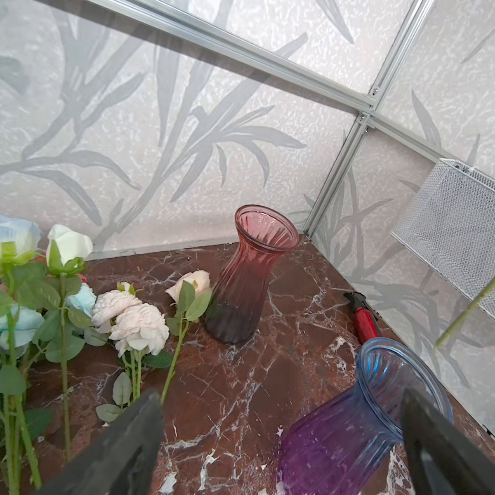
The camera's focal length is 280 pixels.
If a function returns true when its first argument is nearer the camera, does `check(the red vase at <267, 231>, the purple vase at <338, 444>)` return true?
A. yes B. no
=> B
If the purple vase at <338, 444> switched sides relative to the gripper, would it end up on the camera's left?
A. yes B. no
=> A
